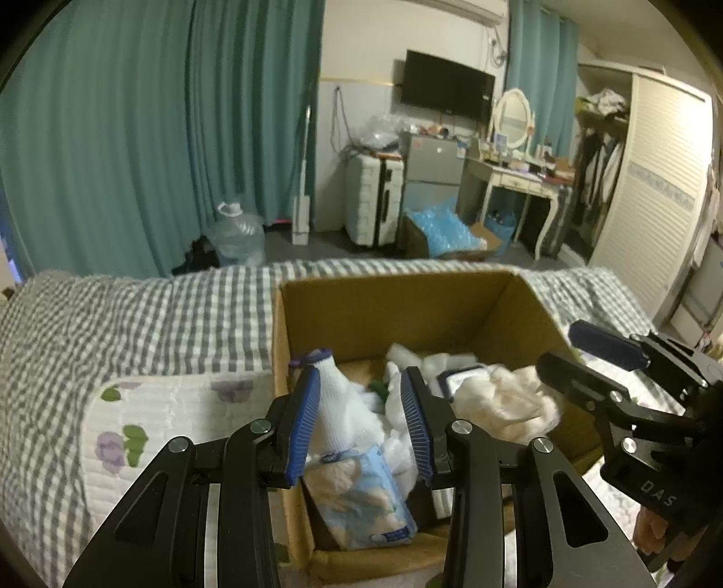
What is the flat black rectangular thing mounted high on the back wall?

A television or monitor screen

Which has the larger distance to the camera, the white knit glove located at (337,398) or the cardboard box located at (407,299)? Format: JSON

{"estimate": "cardboard box"}

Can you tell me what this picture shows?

A black gripper is held over an open cardboard box of mixed items on a bed with checked bedding, in a lived-in bedroom.

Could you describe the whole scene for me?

An open cardboard box holding white cloth-like items and a blue-and-white packet sits on a bed with checked and floral bedding, with black gripper jaws in front of it. Behind the bed are teal curtains, a suitcase, a small grey fridge-like cabinet and a wall-mounted screen. A white dressing table with an oval mirror and an open wardrobe of clothes stand towards the right.

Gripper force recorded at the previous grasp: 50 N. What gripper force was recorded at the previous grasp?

50 N

